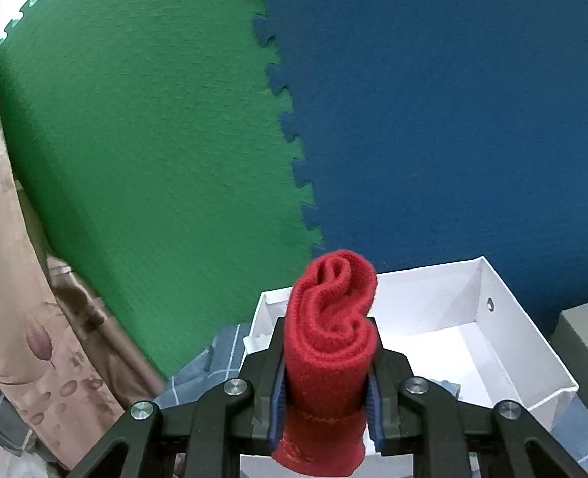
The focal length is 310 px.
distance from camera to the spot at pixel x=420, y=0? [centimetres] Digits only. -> 30.0
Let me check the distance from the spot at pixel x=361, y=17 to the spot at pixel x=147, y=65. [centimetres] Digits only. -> 32.6
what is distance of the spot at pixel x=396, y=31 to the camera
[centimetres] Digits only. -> 33.2
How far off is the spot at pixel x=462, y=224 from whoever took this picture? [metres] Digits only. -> 0.457
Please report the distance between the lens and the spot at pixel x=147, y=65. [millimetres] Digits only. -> 400
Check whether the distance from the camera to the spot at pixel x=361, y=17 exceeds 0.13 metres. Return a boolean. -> True
